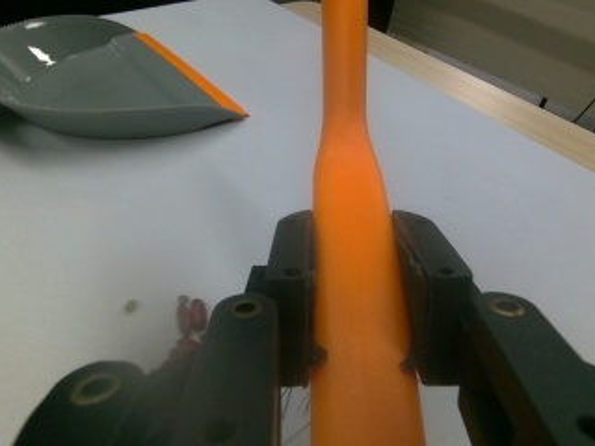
The surface at (413, 194) is at a depth of 24.8 centimetres.
Taking the surface at (478, 327) as the reference, the surface at (6, 82) is farther away by 22.1 centimetres.
The straight-line distance between the surface at (556, 277) and the surface at (447, 367) is 16.8 centimetres.
The z-distance from the camera to the surface at (447, 367) is 7.7 centimetres.
Of the surface at (383, 168) and the surface at (556, 277), nearest the camera position is the surface at (556, 277).
